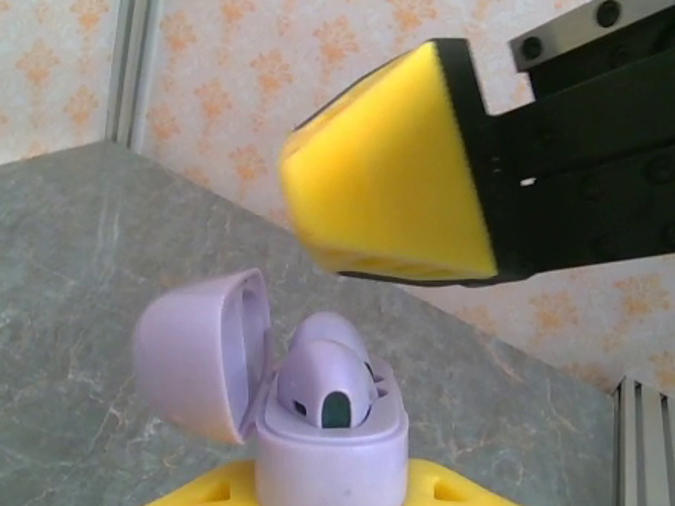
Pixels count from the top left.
Query: Let me check the distance from the point at (535,119) to the open lavender charging case at (328,467). Answer in m. Answer in JSON.
Result: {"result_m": 0.114}
Query: What's the as-the-crow-flies distance from the point at (105,86) to the point at (299,197)? Answer in m. Answer in JSON.
Result: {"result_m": 0.788}
Query: distance from camera to the open lavender charging case at (328,467)? Answer in m. Answer in JSON.
Result: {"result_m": 0.068}
Query: Which would the camera see as farther away: the point at (563,265) or the point at (151,246)? Answer in JSON.
Result: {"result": "point at (151,246)"}
Query: camera-to-point at (105,86) minus camera-to-point at (299,197)? Answer in m. Answer in JSON.
Result: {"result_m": 0.696}
